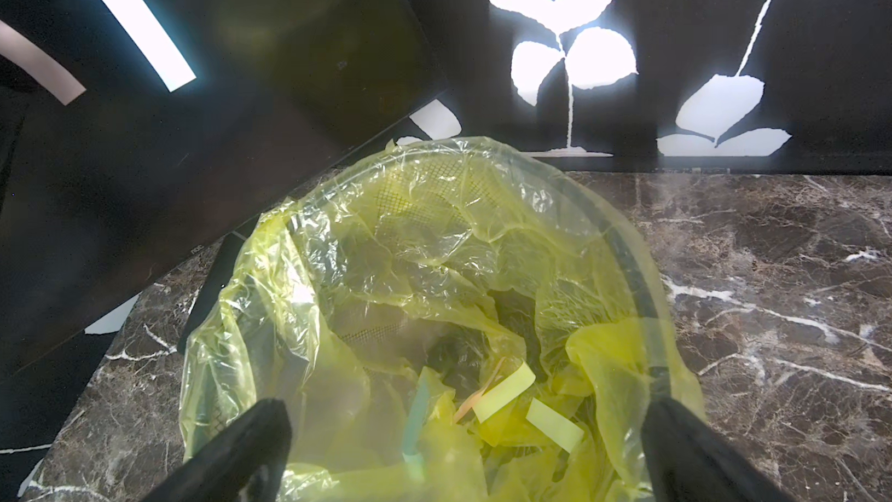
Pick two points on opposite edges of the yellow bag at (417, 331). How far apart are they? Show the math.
Real size ≈ 24.4 cm
Edges: (194, 331), (673, 331)
Size in pixels = 673 - 194 = 479 px
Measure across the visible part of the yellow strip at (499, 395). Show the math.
Real size ≈ 6.5 cm
Edges: (476, 415), (531, 370)
Size in pixels = √((531 - 476)² + (415 - 370)²) = 71 px
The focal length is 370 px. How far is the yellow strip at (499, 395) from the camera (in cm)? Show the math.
Distance from the camera = focal length × real size / size in pixels = 370 × 6.5 / 71 = 33.9 cm
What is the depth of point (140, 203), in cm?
32.1
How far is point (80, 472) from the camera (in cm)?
50.5
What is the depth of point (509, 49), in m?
0.43
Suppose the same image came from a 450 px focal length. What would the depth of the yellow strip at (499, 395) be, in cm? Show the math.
Distance from the camera = focal length × real size / size in pixels = 450 × 6.5 / 71 = 41.2 cm
